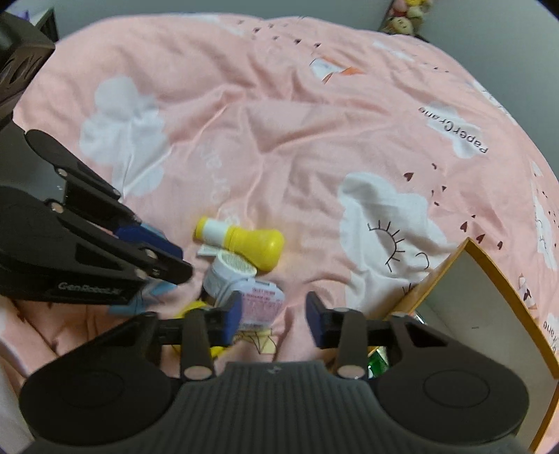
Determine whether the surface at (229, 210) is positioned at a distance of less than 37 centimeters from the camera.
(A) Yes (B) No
A
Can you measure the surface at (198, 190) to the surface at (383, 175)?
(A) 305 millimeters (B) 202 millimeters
B
